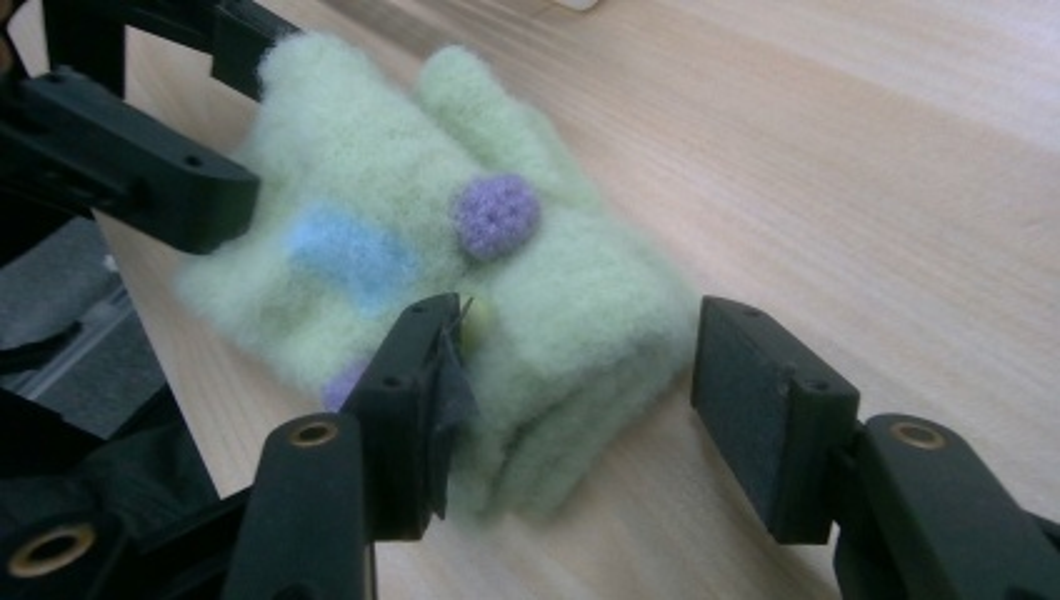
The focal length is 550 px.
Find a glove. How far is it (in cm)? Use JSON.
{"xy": [428, 198], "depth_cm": 11.0}
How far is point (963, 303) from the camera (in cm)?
10.8
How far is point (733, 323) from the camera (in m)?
0.084
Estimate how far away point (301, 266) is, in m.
0.113
